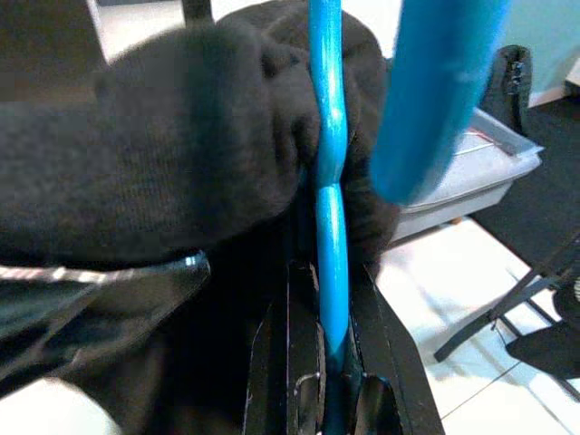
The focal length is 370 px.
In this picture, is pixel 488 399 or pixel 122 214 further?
pixel 488 399

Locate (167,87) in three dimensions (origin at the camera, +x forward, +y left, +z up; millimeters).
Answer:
(69, 24, 23)

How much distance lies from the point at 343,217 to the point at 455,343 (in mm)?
861

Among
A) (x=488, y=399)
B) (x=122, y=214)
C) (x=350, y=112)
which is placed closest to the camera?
(x=122, y=214)

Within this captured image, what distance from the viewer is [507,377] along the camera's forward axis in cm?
85.3

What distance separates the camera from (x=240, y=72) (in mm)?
70

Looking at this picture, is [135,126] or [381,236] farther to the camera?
[381,236]

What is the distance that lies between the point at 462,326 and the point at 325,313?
0.95 meters

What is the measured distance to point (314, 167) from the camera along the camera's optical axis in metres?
0.07

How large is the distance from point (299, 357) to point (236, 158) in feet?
0.13

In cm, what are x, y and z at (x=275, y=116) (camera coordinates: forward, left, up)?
(7.2, 0.4, 1.9)

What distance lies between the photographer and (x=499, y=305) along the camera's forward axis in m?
0.80

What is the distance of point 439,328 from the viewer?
89.0cm

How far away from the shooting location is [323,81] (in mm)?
74

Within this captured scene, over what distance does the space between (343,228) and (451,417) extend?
0.92 meters

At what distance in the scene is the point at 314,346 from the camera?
68mm

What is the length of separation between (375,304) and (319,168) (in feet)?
0.11

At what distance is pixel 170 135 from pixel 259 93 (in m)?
0.02

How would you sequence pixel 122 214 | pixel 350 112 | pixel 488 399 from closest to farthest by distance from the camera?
pixel 122 214 < pixel 350 112 < pixel 488 399

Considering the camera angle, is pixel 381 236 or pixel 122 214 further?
pixel 381 236

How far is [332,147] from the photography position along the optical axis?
73 mm

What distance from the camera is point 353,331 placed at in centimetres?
7.3

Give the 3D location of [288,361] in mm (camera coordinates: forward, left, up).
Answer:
(66, 1, -27)
